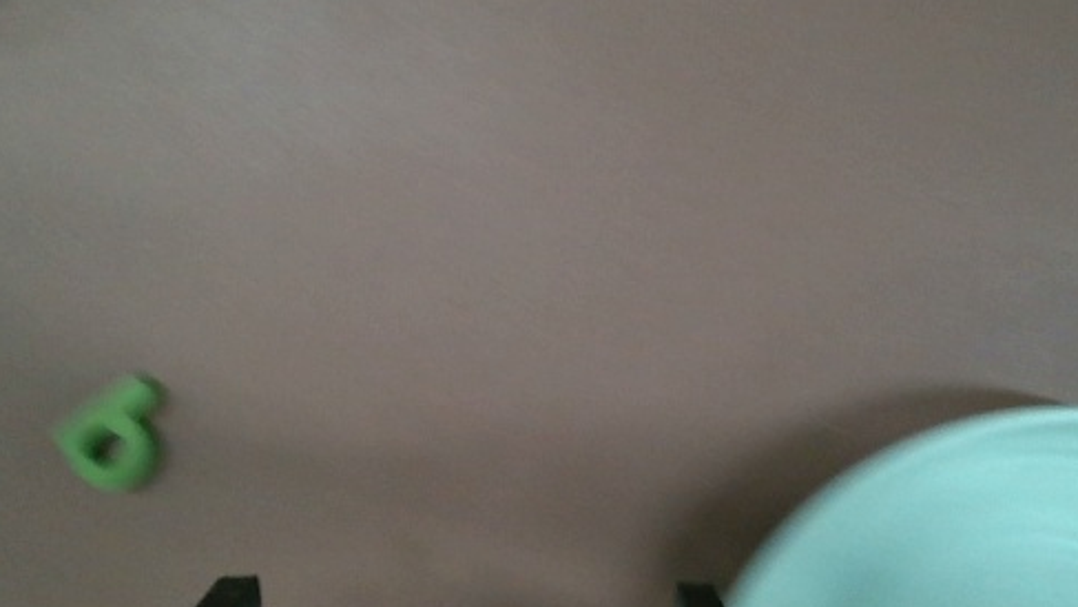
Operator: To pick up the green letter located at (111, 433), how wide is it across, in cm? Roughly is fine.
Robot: ~3 cm.
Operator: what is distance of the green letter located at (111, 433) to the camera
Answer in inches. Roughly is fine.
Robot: ~10 in.
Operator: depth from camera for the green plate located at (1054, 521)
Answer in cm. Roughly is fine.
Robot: ~24 cm.
